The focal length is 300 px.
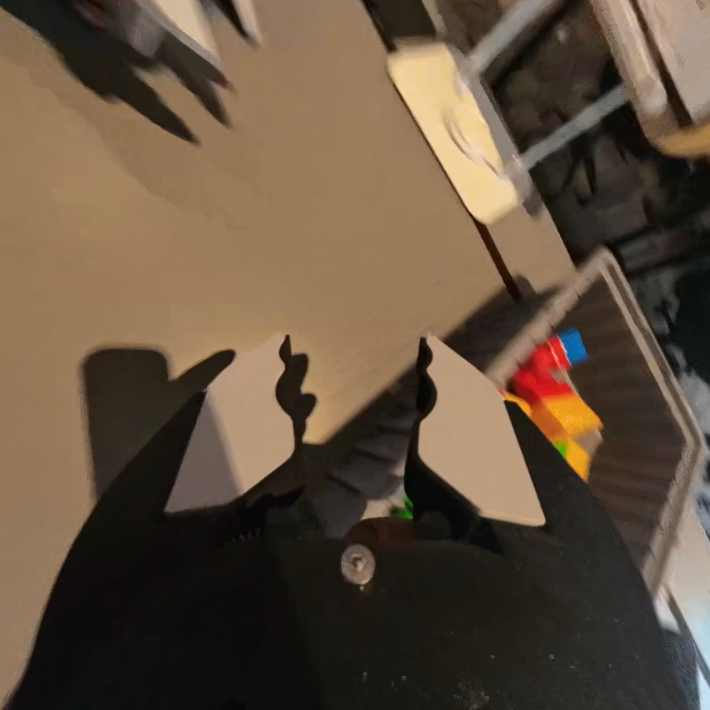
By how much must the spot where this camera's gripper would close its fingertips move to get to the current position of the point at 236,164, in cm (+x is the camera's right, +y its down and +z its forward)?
(-10.7, -16.3, 12.3)

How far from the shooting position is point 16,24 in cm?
21.3

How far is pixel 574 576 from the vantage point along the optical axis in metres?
0.053

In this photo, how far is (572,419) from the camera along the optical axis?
1.023ft

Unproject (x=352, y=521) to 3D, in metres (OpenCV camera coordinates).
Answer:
(-0.001, 0.100, 0.179)

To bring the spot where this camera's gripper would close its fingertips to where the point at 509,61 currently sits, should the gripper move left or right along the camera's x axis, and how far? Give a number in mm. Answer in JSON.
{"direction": "right", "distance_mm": 779}

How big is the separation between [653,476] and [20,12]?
72.1cm

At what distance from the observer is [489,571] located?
0.164 ft

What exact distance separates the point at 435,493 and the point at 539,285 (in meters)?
0.463

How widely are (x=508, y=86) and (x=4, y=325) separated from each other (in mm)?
2674

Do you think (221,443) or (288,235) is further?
(288,235)

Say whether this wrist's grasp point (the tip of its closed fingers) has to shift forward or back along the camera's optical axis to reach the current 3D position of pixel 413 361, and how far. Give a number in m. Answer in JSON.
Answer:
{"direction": "forward", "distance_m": 0.174}

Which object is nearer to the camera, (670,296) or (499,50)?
(499,50)

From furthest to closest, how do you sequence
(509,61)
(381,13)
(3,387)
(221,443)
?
(509,61) → (381,13) → (3,387) → (221,443)

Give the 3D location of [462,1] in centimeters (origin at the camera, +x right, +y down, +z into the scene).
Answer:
(65.0, -213.0, 179.6)

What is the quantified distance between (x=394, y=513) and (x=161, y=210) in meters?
0.296

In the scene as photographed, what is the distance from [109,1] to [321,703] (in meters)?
0.362

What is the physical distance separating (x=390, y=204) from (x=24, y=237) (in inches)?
12.18

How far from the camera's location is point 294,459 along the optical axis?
0.244ft

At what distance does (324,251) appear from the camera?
293mm

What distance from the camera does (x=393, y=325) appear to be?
1.032 feet

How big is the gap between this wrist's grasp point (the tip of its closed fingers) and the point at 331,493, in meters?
0.147

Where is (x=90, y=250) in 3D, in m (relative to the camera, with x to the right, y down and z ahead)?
(-0.188, -0.074, 0.212)

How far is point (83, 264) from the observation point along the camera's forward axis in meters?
0.209

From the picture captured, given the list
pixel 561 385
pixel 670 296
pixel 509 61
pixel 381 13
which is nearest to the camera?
pixel 561 385

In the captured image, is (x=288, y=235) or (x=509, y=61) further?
(x=509, y=61)

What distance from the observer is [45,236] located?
20.2cm
